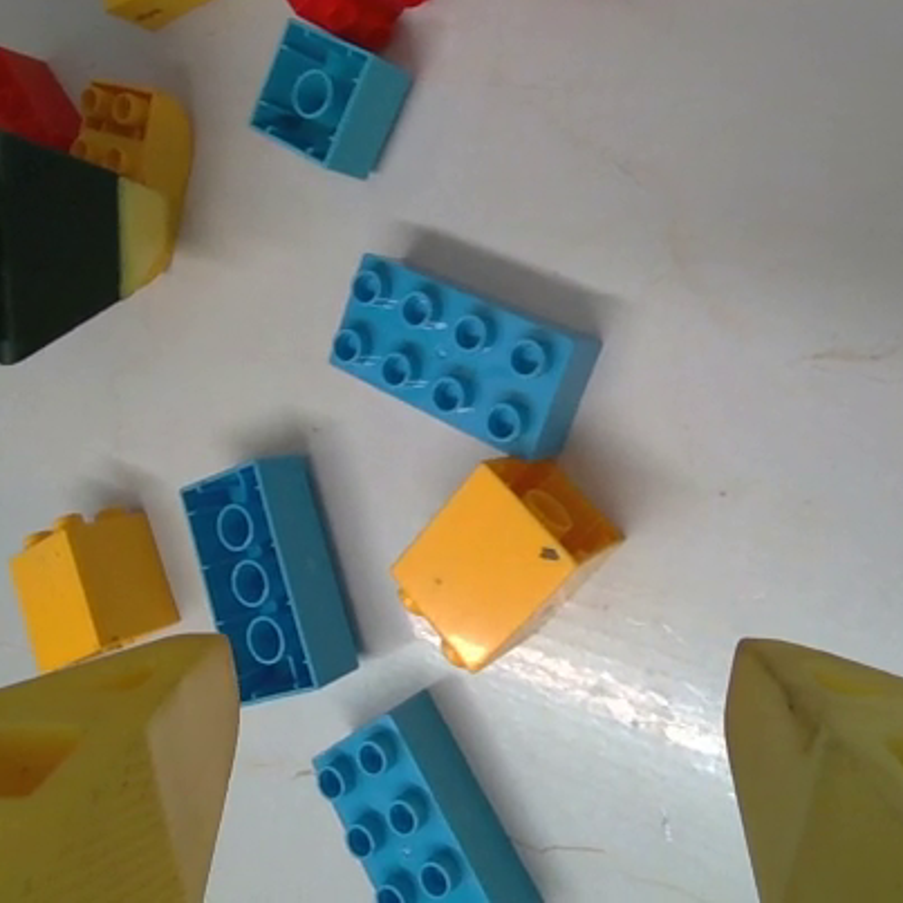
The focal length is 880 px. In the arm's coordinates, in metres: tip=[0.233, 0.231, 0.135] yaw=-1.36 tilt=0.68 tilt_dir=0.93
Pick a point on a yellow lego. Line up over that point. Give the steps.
Yellow lego: at (516, 538)
Spot straight below the gripper: (731, 523)
Offset right in the picture: about -0.040 m
Offset up in the picture: about -0.002 m
Picture right, in the arm's axes = (cos(yaw), sin(yaw)) = (cos(-1.36), sin(-1.36)) = (0.209, -0.978)
Picture up, in the arm's axes = (-sin(yaw), cos(yaw)) = (0.978, 0.209)
Move = offset right * picture right + offset up * picture up = -0.040 * (0.209, -0.978) + (-0.002) * (0.978, 0.209) = (-0.010, 0.039) m
New position = tip + move = (0.233, 0.231) + (-0.010, 0.039) = (0.223, 0.270) m
Distance to move = sqrt((-0.010)^2 + 0.039^2) = 0.040 m
Lined up before moving (within 0.02 m)? 0.040 >= 0.02, so no
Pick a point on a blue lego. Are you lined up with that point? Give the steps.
Blue lego: at (426, 836)
Spot straight below the gripper: (731, 523)
Offset right in the picture: about -0.072 m
Offset up in the picture: about -0.082 m
Picture right, in the arm's axes = (cos(yaw), sin(yaw)) = (cos(-1.36), sin(-1.36)) = (0.209, -0.978)
Picture up, in the arm's axes = (-sin(yaw), cos(yaw)) = (0.978, 0.209)
Move = offset right * picture right + offset up * picture up = -0.072 * (0.209, -0.978) + (-0.082) * (0.978, 0.209) = (-0.095, 0.053) m
New position = tip + move = (0.233, 0.231) + (-0.095, 0.053) = (0.138, 0.284) m
Distance to move = sqrt((-0.095)^2 + 0.053^2) = 0.109 m
Lined up (within 0.02 m)? 0.109 >= 0.02, so no
